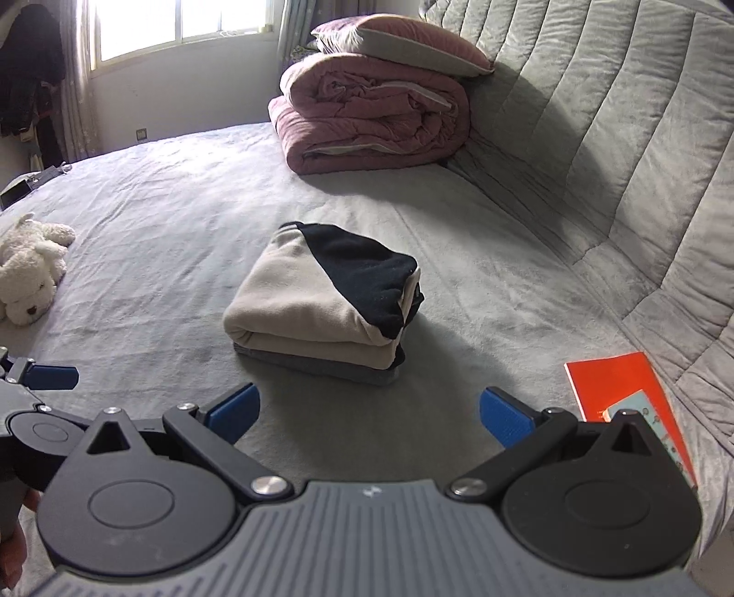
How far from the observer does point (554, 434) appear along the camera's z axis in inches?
2.82

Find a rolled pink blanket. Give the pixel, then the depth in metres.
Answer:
(371,115), 0.776 metres

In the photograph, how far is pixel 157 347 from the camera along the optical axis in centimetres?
37.3

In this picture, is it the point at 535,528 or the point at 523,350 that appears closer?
the point at 535,528

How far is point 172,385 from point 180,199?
534 millimetres

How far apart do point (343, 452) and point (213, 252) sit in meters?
0.403

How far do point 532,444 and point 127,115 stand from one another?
8.971 feet

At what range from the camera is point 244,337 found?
1.160 feet

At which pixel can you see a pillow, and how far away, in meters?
(404,44), 0.637 meters

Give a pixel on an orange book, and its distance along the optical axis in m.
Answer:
[615,385], 0.359 m

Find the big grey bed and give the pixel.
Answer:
(152, 239)

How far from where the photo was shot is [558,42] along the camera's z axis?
52.5 centimetres

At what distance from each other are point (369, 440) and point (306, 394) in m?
0.084

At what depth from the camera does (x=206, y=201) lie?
2.231ft

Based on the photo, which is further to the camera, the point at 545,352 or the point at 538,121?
the point at 538,121

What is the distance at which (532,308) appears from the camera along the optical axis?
466 mm

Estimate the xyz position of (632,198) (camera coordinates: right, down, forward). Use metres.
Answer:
(0.451, -0.183, 0.436)

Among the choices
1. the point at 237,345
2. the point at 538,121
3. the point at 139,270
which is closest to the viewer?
the point at 237,345

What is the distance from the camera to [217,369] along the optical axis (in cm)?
36.5

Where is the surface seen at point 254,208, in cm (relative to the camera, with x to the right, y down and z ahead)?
(-23.4, -19.6, 65.1)

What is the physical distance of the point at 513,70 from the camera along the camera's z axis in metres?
0.673
